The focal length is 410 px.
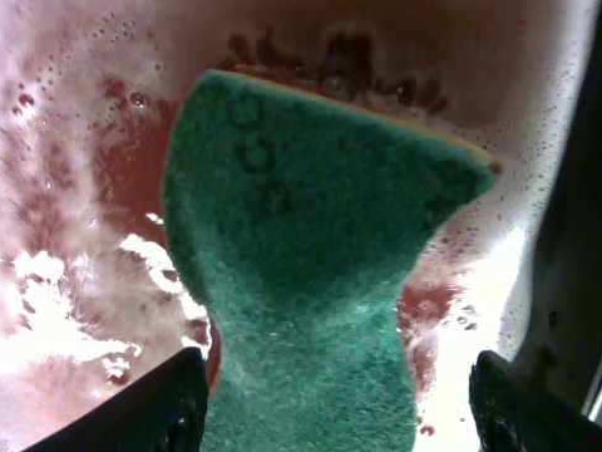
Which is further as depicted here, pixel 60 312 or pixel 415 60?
pixel 60 312

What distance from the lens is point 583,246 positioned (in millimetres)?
97

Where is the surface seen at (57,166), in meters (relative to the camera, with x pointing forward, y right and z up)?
(0.108, -0.061, 0.015)

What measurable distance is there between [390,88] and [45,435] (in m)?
0.148

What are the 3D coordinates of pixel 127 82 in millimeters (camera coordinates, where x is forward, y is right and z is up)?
(101, -41, 34)

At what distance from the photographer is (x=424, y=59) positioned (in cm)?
9.6

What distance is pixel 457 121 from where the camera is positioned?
100 mm

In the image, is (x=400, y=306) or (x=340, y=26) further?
(x=400, y=306)

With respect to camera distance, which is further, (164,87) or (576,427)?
(164,87)

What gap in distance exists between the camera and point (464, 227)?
108mm

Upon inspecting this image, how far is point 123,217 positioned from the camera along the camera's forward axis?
0.111m

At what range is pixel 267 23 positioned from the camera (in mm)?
95

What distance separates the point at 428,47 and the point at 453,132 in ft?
0.071

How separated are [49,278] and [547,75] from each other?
5.54 inches

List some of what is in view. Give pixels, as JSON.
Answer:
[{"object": "teal sponge", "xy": [310, 251]}]

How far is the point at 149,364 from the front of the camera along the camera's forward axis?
0.126 m

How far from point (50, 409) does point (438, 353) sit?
0.397ft

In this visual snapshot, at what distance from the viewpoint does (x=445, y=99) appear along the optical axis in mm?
98
